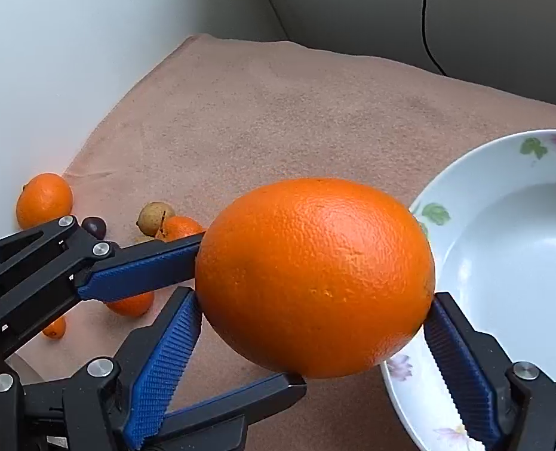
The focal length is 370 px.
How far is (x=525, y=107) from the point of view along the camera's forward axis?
7.76 inches

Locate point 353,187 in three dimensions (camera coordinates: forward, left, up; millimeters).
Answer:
(105, -22, 11)

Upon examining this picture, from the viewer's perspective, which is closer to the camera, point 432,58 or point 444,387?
point 444,387

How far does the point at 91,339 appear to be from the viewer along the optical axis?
0.834ft

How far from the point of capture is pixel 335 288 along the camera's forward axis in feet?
0.290

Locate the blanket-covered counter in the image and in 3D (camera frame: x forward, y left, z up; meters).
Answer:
(366,108), at (0.249, -0.063, 0.083)

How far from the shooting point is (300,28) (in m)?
0.504

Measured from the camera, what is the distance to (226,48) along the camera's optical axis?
1.244ft

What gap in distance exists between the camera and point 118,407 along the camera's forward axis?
69mm

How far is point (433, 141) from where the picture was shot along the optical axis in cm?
21.4

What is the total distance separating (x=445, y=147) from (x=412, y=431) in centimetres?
16.6

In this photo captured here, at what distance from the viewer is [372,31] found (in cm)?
40.6

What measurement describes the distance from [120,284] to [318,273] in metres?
0.080

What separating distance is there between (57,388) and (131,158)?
31.0 cm

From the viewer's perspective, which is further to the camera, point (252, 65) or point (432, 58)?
point (432, 58)

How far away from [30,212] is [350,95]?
0.326 meters

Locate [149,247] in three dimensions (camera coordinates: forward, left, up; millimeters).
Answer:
(132, 48, -9)
